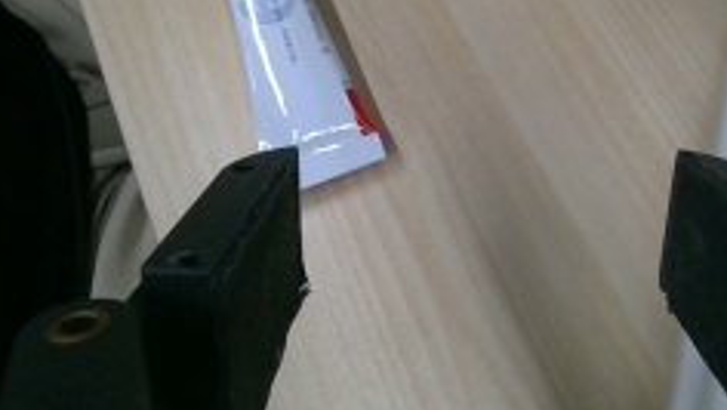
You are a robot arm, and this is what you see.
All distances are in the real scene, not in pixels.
* **range point (343, 399) to point (334, 90):** 8.0 centimeters
* **point (371, 269) camera range:** 17.9 centimeters
* **point (528, 312) depth value:** 16.5 centimeters
* **camera depth of point (244, 38):** 18.9 centimeters
* **point (509, 371) depth:** 16.4 centimeters
* **spatial distance point (509, 371) to point (528, 312):** 1.5 centimeters
* **direct distance point (389, 389)–point (244, 38):** 10.3 centimeters
